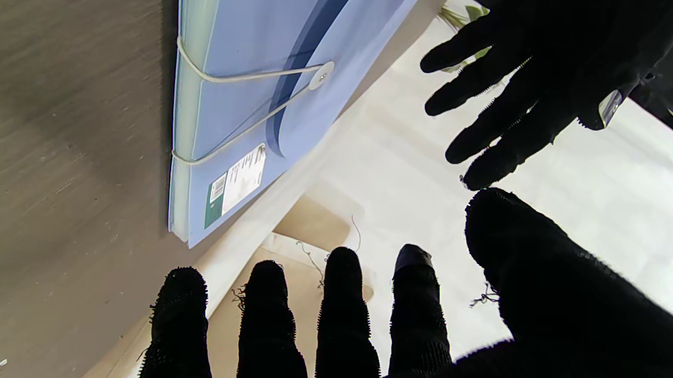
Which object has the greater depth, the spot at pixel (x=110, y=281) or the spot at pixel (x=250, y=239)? The spot at pixel (x=250, y=239)
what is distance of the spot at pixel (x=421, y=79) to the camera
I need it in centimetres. About 75.6 centimetres
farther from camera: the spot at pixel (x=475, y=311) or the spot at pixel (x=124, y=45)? The spot at pixel (x=475, y=311)
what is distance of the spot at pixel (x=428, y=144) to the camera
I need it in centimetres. About 67.6 centimetres
